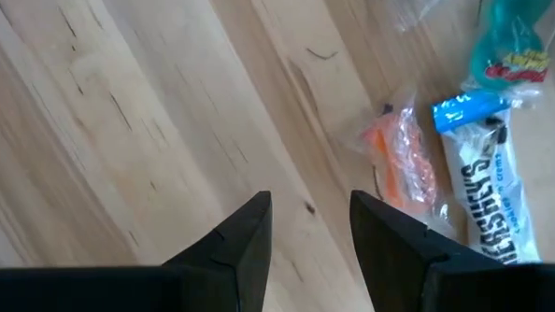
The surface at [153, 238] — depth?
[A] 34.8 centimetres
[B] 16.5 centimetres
[B] 16.5 centimetres

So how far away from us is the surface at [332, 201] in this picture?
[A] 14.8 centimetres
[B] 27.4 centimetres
[A] 14.8 centimetres

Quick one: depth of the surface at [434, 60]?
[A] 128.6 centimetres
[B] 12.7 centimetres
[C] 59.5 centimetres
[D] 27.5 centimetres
[B] 12.7 centimetres

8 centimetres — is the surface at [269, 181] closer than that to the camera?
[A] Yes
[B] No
[B] No

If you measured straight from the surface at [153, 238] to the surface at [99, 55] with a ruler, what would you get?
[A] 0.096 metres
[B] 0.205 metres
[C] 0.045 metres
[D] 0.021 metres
[A] 0.096 metres

